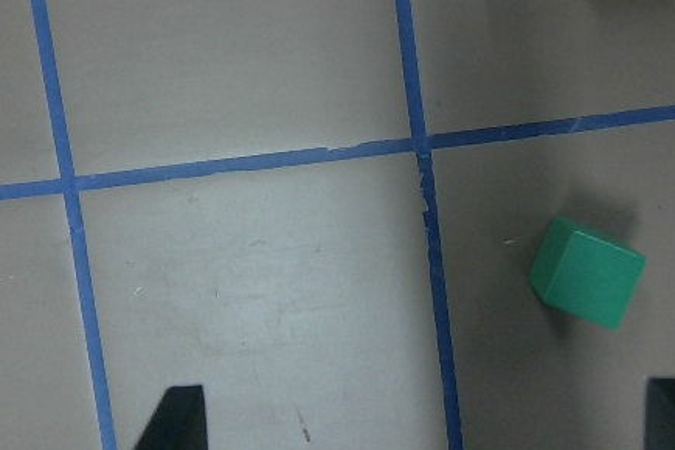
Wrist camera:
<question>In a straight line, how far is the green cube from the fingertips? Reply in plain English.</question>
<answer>My estimate: 31.4 centimeters.</answer>
